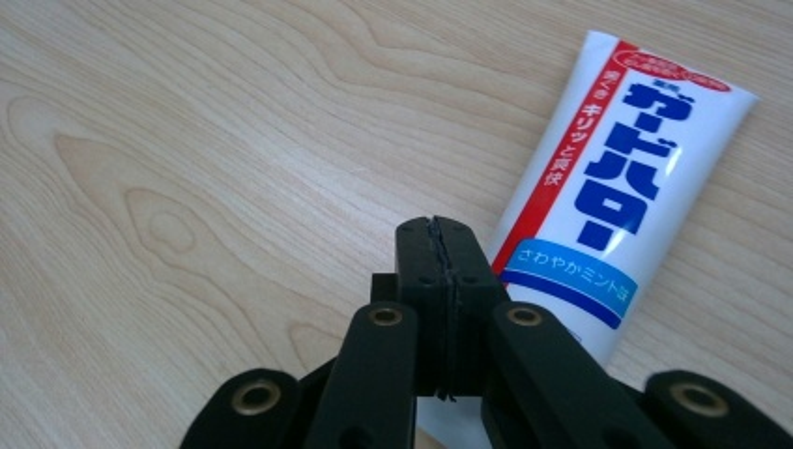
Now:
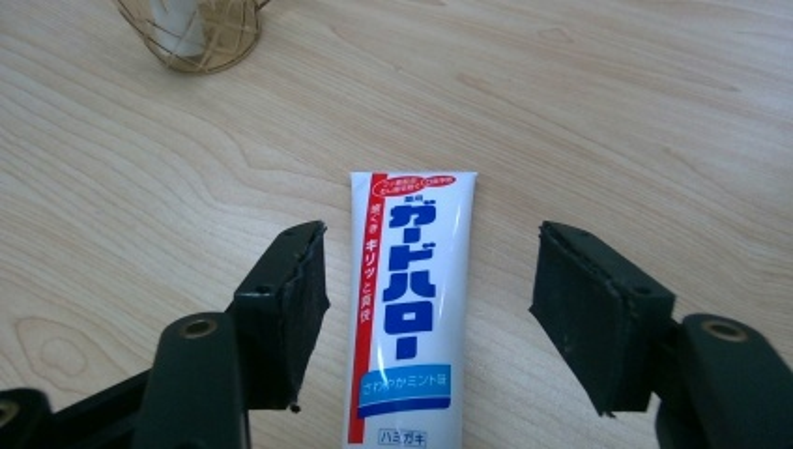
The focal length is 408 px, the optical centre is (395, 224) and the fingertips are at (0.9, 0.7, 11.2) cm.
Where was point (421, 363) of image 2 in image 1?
[608, 263]
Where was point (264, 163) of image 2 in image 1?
[396, 42]
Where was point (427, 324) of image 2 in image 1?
[632, 225]
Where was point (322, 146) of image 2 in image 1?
[467, 26]
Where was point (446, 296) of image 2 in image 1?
[666, 207]
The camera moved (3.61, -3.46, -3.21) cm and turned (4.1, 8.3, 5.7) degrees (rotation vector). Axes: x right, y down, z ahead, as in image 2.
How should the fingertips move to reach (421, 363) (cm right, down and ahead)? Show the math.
Match in image 1: (608, 263)
Lens distortion: small
Corrected for the turn = (608, 263) rotated by (-4.1, -8.3, -5.7) degrees = (543, 272)
Disparity in x = 543 − 421 = 122 px
Pixels from centre = 543 − 395 = 148 px
Depth = (focal length × move right − pixels from centre × move ahead) / disparity = (408 × 3.61 − 148 × (-3.21)) / 122 = (1472.88 − (-475.08)) / 122 = 1947.96 / 122 = 16.0 cm
Right of the camera = (x − centre x) × depth / focal length = (421 − 395) × 16.0 / 408 = 1.0 cm
Down from the camera = (y − centre y) × depth / focal length = (363 − 224) × 16.0 / 408 = 5.5 cm
Offset = (right, down, depth) − fingertips = (1.0, 5.5, 16.0) − (0.9, 0.7, 11.2) = (0.1, 4.8, 4.8) cm
Is that point where the fingertips would close? no
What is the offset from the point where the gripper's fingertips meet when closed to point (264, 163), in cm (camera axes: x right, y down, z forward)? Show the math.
Match in image 1: (396, 42)
Lens distortion: small
Corrected for the turn = (396, 42) rotated by (-4.1, -8.3, -5.7) degrees = (321, 78)
Disparity in y = 78 − 163 = -85 px
Pixels from centre = 78 − 224 = -146 px
Depth = (focal length × move down − pixels from centre × move ahead) / disparity = (408 × (-3.46) − (-146) × (-3.21)) / (-85) = (-1411.68 − 468.66) / (-85) = -1880.34 / (-85) = 22.1 cm
Right of the camera = (x − centre x) × depth / focal length = (264 − 395) × 22.1 / 408 = -7.1 cm
Down from the camera = (y − centre y) × depth / focal length = (163 − 224) × 22.1 / 408 = -3.3 cm
Offset = (right, down, depth) − fingertips = (-7.1, -3.3, 22.1) − (0.9, 0.7, 11.2) = (-8.0, -4.0, 10.9) cm
Is that point where the fingertips would close? no
